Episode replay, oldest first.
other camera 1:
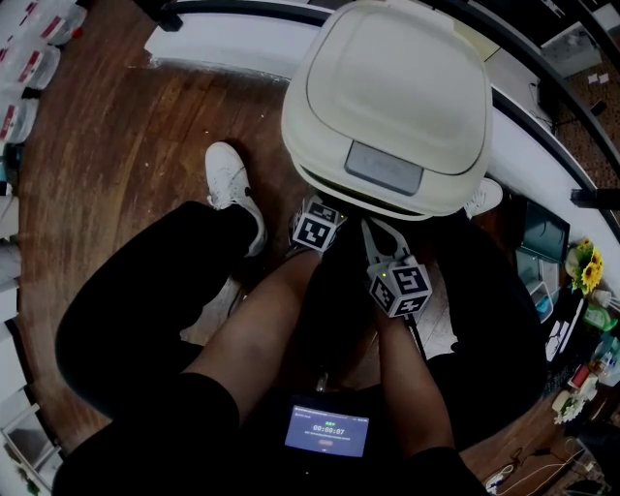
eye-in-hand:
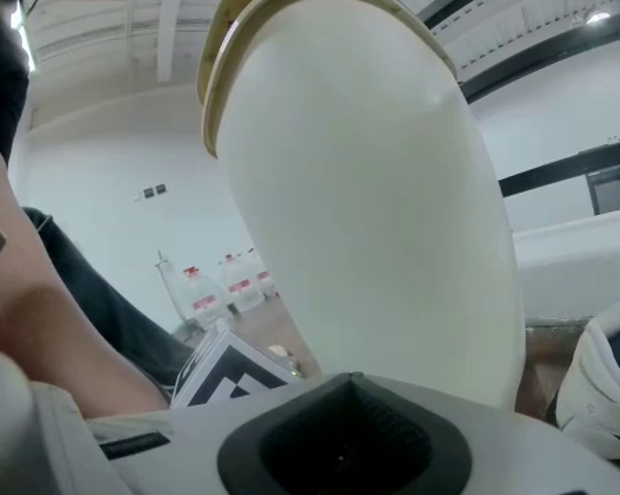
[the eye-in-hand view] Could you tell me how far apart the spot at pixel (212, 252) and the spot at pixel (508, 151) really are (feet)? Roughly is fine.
They're about 20 ft apart.
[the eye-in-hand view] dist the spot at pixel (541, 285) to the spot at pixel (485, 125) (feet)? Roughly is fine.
Looks like 20 ft.
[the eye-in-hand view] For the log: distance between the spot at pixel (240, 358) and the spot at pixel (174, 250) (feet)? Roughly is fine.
It comes to 8 ft.
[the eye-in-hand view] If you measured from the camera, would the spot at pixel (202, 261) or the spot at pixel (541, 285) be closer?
The closer one is the spot at pixel (541, 285).
